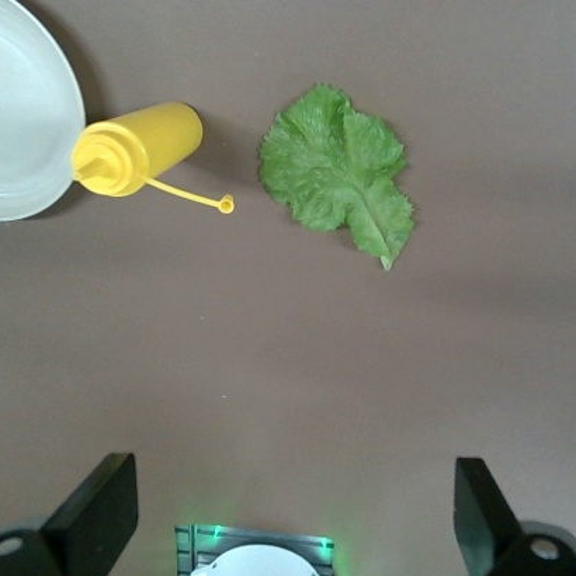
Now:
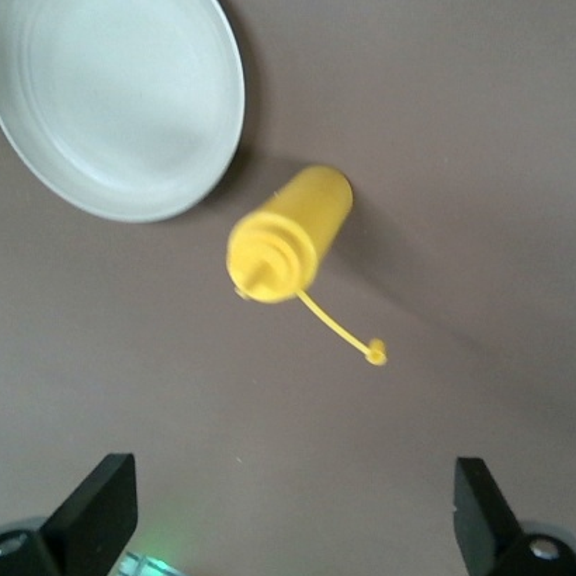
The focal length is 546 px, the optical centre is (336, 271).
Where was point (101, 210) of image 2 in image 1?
[10, 218]
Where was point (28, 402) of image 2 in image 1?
[34, 423]
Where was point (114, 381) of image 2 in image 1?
[93, 371]
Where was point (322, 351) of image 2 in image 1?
[243, 266]
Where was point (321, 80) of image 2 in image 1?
[130, 33]
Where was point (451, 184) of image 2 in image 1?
[271, 72]
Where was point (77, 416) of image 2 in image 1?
[79, 418]
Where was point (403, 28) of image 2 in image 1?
out of view
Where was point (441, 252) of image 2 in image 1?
[292, 133]
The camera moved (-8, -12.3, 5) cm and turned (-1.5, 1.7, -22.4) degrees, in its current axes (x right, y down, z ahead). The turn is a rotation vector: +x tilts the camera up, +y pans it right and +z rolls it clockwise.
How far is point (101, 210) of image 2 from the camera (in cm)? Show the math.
Match in image 1: (10, 218)
Lens distortion: small
With the camera's turn undone = (10, 218) rotated by (1.5, -1.7, 22.4) degrees = (35, 76)
Disparity in y = 76 - 210 = -134 px
Pixels from centre = 76 - 271 = -195 px
Depth = (focal length * move down - pixels from centre * move ahead) / disparity = (546 * (-12.3) - (-195) * 5) / (-134) = (-6715.8 - (-975)) / (-134) = -5740.8 / (-134) = 42.8 cm
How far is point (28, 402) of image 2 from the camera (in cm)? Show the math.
Match in image 1: (34, 423)
Lens distortion: small
With the camera's turn undone = (34, 423) rotated by (1.5, -1.7, 22.4) degrees = (-19, 280)
Disparity in y = 280 - 402 = -122 px
Pixels from centre = 280 - 271 = 9 px
Depth = (focal length * move down - pixels from centre * move ahead) / disparity = (546 * (-12.3) - 9 * 5) / (-122) = (-6715.8 - 45) / (-122) = -6760.8 / (-122) = 55.4 cm
